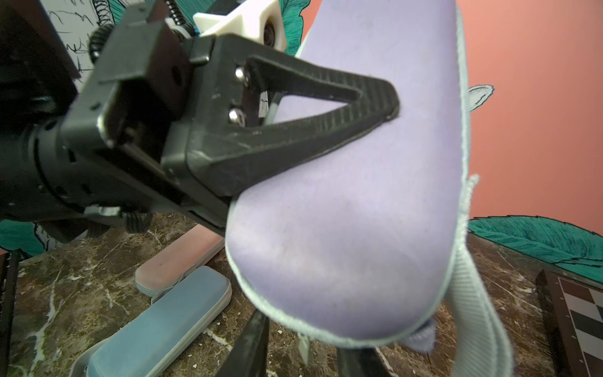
How far does the TCP still need to travel forward to reach the level of the blue sleeve at [163, 322]? (in cm)
Answer: About 11.2 cm
How far does the TCP still need to travel forward to reach the level of the pink sleeve at [182, 254]? (in cm)
Answer: About 22.1 cm
Left or right of the gripper: the pink sleeve at [182, 254]?
Answer: Left
how far sideways is the blue sleeve at [163, 322] from the tool tip
(in cm)
Answer: 17.7 cm to the left
